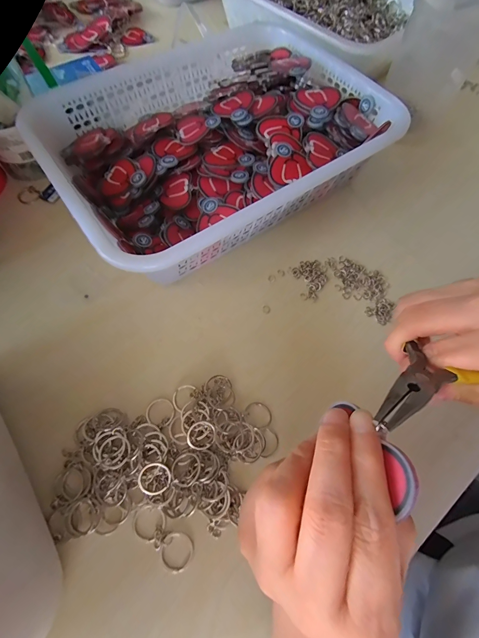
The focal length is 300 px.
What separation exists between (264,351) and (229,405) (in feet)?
0.207

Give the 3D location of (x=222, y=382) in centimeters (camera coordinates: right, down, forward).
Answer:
(-1.6, 5.9, 27.9)

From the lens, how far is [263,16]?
448 millimetres

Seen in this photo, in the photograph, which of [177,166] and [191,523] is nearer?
[191,523]

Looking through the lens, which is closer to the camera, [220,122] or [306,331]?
[306,331]

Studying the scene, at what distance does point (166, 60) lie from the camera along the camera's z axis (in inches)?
14.49

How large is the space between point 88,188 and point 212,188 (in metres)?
0.130

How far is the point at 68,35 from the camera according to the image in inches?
20.30

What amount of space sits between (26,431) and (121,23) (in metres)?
0.667

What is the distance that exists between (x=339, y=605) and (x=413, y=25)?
1.802 feet

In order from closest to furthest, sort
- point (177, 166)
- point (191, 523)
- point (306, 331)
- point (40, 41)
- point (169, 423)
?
point (191, 523) → point (169, 423) → point (306, 331) → point (177, 166) → point (40, 41)

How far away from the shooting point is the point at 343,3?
0.472m

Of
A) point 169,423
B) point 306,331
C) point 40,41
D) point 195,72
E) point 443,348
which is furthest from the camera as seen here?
point 40,41

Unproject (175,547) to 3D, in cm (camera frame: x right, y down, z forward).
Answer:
(-4.8, 17.1, 22.8)

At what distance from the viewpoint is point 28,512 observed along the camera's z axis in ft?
0.686

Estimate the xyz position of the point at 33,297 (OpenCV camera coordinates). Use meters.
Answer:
(-0.210, -0.022, 0.310)

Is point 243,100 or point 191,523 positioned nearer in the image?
point 191,523

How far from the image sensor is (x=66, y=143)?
1.154ft

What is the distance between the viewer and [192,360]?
291mm

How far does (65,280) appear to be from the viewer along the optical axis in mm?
321

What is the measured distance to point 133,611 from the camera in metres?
0.215

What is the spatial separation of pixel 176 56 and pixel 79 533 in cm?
50.6

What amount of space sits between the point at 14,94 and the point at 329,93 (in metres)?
0.349
